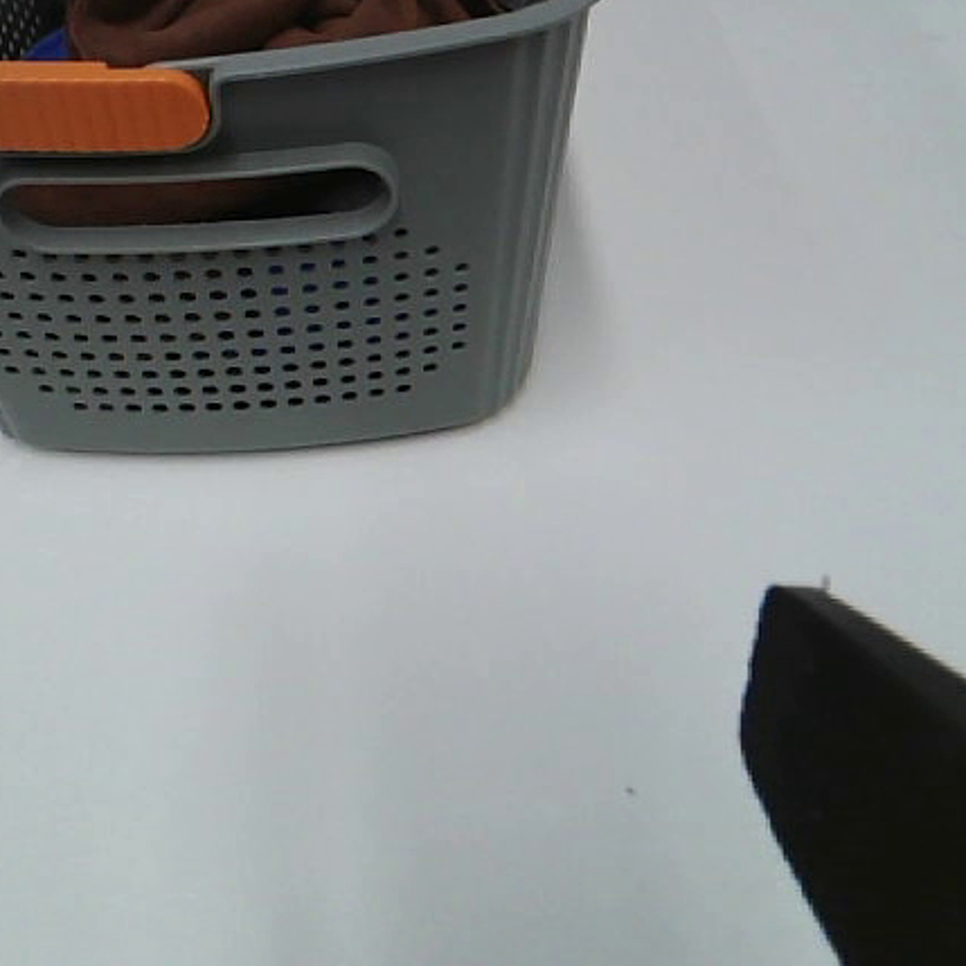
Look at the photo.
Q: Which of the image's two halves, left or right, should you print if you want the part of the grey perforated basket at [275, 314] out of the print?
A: Right
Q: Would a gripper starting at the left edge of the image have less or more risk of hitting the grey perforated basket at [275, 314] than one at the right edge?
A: More
